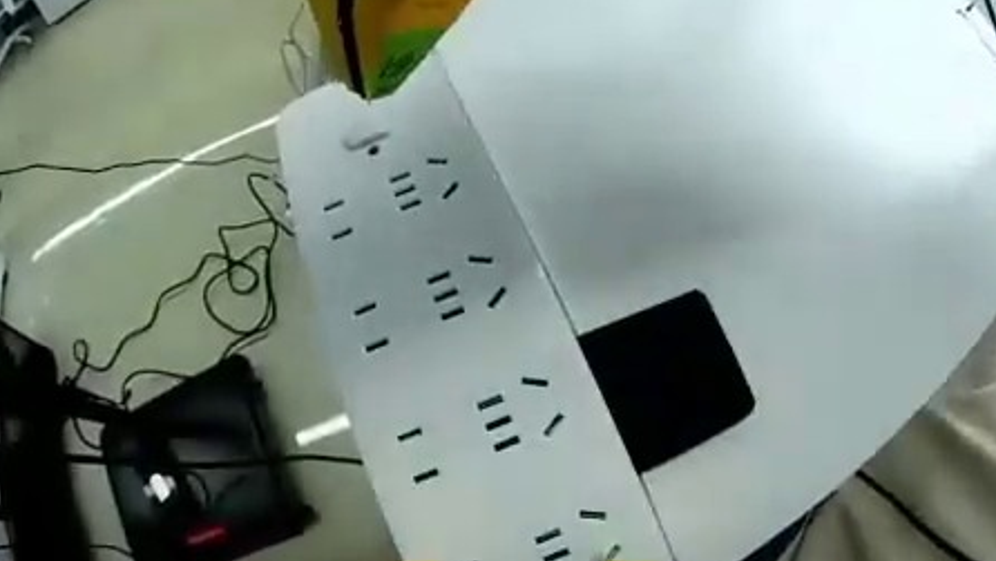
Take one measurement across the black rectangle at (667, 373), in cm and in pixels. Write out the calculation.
True span ≈ 5.0 cm
Endpoints: (640, 311), (699, 444)
Apparent span = √((699 - 640)² + (444 - 311)²) = 145 px
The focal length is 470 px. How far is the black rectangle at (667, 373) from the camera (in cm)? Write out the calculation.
Distance from the camera = focal length · true span / apparent span = 470 · 5.0 / 145 = 16.2 cm
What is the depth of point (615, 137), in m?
0.183
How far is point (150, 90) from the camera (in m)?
1.063
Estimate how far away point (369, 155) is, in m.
0.156
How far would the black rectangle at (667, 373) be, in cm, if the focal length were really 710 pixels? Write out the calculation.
Distance from the camera = focal length · true span / apparent span = 710 · 5.0 / 145 = 24.5 cm
